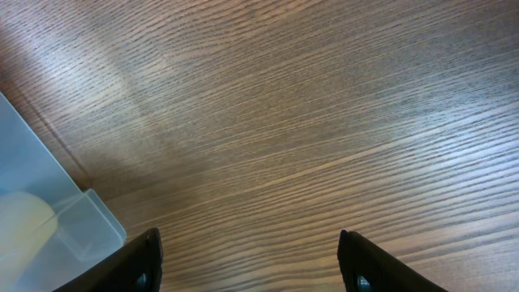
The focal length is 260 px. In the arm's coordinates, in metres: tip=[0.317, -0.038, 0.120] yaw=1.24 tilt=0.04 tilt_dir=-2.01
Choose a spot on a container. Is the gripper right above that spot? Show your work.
Container: pixel (40, 191)
Spot straight below the gripper: (265, 122)
Offset right in the image ≈ -0.215 m
Offset up in the image ≈ -0.074 m
Image right, in the arm's axes = (cos(yaw), sin(yaw)) = (cos(1.24), sin(1.24)) = (0.325, 0.946)
Image up, in the arm's axes = (-sin(yaw), cos(yaw)) = (-0.946, 0.325)
Move = offset right × image right + offset up × image up = -0.215 × (0.325, 0.946) + (-0.074) × (-0.946, 0.325) = (0.000, -0.227) m
New position = tip + move = (0.317, -0.038) + (0.000, -0.227) = (0.317, -0.265) m
Distance to move = √(0.000² + (-0.227)²) = 0.227 m
Lined up (within 0.02 m)? 0.227 ≥ 0.02, so no
